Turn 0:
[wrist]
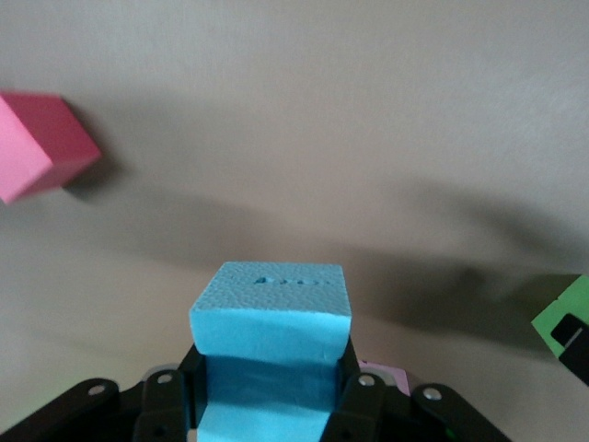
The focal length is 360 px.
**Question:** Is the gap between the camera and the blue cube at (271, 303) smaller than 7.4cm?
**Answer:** no

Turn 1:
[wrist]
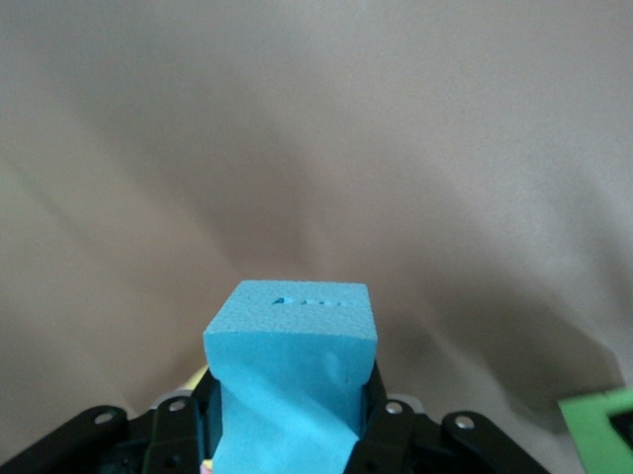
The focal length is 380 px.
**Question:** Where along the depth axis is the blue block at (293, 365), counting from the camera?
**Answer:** The blue block at (293, 365) sits about 12.9cm away.

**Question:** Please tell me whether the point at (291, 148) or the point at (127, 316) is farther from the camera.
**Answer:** Probably the point at (127, 316).

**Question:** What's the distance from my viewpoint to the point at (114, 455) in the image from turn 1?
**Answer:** It's roughly 10.3cm from the lens.

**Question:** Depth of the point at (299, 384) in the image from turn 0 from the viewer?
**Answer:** 13.2cm or so.

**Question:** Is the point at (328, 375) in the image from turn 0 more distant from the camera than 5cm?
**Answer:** yes

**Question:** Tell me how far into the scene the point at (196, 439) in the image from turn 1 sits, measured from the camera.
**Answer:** The camera is 9.6cm from the point at (196, 439) in the image from turn 1.

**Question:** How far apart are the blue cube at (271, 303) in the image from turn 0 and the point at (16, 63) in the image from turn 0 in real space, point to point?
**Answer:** Looks like 33.4cm.

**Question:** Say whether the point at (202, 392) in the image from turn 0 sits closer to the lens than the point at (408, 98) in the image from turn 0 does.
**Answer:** yes

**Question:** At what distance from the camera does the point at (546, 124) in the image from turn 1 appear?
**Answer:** 24.8cm from the camera.

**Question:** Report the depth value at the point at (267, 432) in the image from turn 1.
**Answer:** About 13.5cm.

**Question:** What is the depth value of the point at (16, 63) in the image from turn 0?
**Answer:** Around 30.4cm.

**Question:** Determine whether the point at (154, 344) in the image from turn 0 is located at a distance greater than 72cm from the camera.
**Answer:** no

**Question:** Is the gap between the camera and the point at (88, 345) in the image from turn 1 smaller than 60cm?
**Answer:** yes

